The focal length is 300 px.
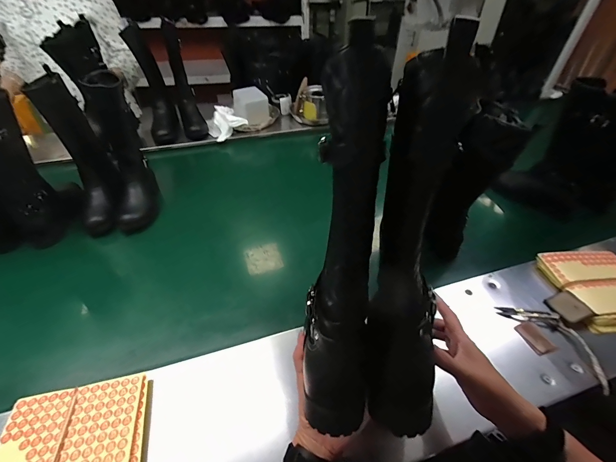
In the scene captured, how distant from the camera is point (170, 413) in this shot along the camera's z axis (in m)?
0.74

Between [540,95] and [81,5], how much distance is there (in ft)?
7.20

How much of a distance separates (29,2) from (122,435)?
1.39 meters

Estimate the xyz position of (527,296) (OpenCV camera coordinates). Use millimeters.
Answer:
(460, 137, 629)

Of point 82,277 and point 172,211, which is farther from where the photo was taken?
point 172,211

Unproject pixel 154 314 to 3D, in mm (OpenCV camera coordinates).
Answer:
(-320, 173, 623)

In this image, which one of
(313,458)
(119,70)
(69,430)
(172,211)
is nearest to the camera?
(313,458)

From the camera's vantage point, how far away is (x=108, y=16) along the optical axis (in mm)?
1110

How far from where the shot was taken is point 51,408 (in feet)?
1.41

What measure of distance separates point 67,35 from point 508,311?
1.35m

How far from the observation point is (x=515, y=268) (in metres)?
0.68

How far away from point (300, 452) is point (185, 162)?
1252mm

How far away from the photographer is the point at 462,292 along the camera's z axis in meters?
0.64

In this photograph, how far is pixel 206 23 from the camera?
6.619 feet

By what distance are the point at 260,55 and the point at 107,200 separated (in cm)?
119.8

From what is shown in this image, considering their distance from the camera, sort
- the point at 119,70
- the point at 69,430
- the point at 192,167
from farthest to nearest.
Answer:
the point at 192,167 → the point at 119,70 → the point at 69,430

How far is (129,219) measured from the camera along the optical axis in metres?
0.76

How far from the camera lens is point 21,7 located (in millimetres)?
1018

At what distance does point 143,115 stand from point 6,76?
46.9cm

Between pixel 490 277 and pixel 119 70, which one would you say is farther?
pixel 119 70

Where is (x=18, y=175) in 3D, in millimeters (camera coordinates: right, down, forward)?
(-636, -122, 658)

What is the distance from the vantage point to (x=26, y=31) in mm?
1034

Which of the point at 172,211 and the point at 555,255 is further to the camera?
the point at 172,211
